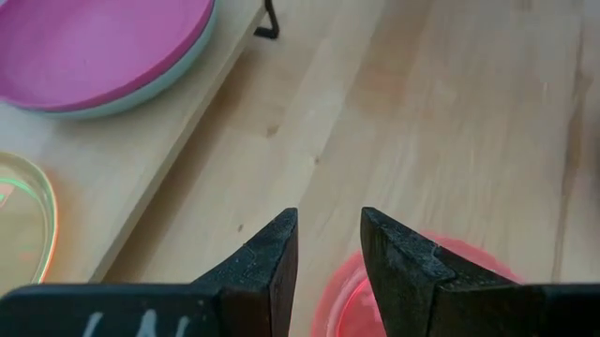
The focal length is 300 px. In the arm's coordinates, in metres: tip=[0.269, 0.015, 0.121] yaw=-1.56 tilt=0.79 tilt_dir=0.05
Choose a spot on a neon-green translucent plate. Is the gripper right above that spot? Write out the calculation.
Neon-green translucent plate: at (28, 199)
Going straight down, the gripper lands at: (324, 270)
Offset right in the picture ≈ -0.210 m
Offset up in the picture ≈ 0.043 m
Picture right, in the arm's axes = (cos(yaw), sin(yaw)) = (cos(-1.56), sin(-1.56)) = (0.011, -1.000)
Picture up, in the arm's axes = (-sin(yaw), cos(yaw)) = (1.000, 0.011)
Move = offset right × picture right + offset up × picture up = -0.210 × (0.011, -1.000) + 0.043 × (1.000, 0.011) = (0.041, 0.210) m
Target = tip + move = (0.269, 0.015) + (0.041, 0.210) = (0.310, 0.225) m
Length of the move = √(0.041² + 0.210²) = 0.214 m
Lined up (within 0.02 m)? 0.214 ≥ 0.02, so no
